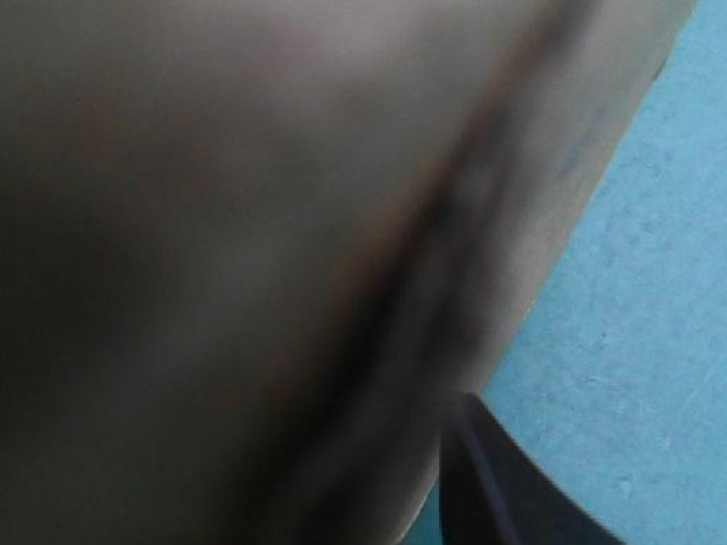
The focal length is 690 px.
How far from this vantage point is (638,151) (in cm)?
20.8

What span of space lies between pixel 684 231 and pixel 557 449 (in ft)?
0.247

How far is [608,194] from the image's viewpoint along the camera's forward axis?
0.205m

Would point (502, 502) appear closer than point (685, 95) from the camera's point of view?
Yes

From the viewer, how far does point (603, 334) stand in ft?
0.650

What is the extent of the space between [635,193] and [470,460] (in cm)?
13.9

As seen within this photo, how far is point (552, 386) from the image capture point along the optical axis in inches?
7.69

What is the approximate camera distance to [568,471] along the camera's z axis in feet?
0.619

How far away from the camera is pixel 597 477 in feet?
0.615

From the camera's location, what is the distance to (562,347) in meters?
0.198

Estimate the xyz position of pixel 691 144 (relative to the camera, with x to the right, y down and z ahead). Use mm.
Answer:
(101, -39, 212)

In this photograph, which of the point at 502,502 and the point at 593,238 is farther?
the point at 593,238

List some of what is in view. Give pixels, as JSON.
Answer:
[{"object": "cover", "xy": [263, 210]}]

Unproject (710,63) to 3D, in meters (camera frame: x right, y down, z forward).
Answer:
(0.110, -0.066, 0.218)

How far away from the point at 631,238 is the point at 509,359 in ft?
0.173

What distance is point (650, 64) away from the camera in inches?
8.35

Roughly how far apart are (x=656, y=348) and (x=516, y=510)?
0.130 metres
